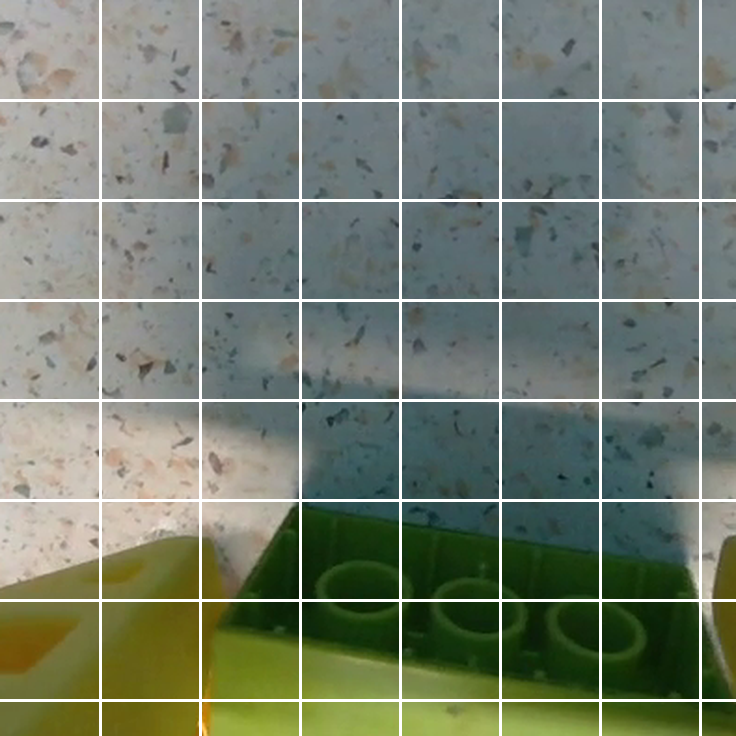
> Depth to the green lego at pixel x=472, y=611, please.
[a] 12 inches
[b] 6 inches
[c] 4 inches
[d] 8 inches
[c] 4 inches
